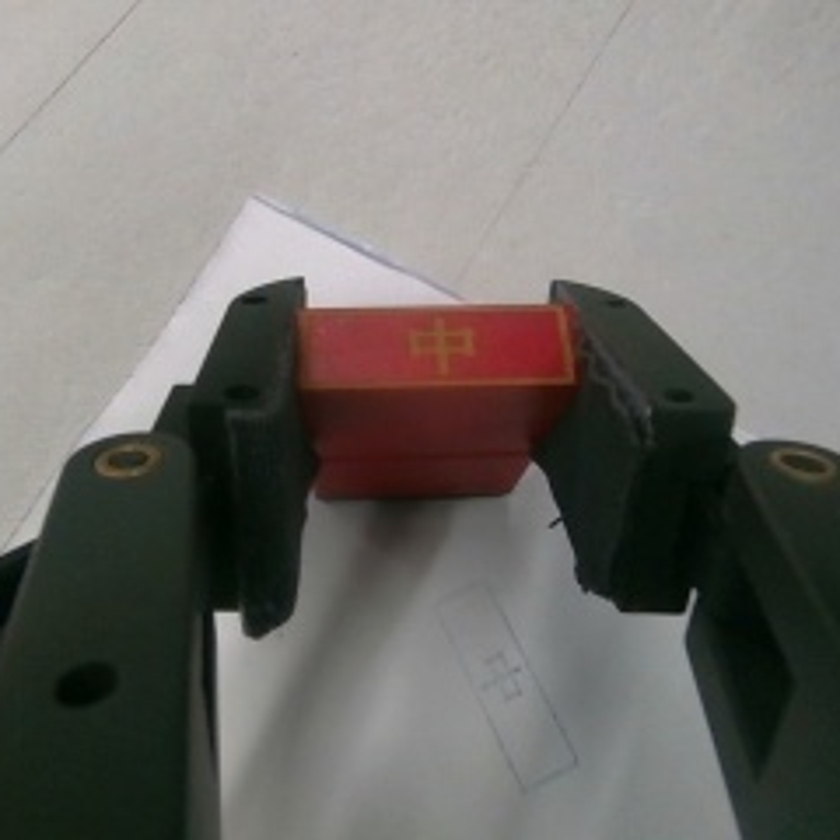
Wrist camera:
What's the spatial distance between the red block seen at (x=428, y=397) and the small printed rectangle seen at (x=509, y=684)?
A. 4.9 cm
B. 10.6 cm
A
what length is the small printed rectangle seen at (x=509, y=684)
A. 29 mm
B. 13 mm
A
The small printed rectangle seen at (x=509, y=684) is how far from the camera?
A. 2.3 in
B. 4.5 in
B
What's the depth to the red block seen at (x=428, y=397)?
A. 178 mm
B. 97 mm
B
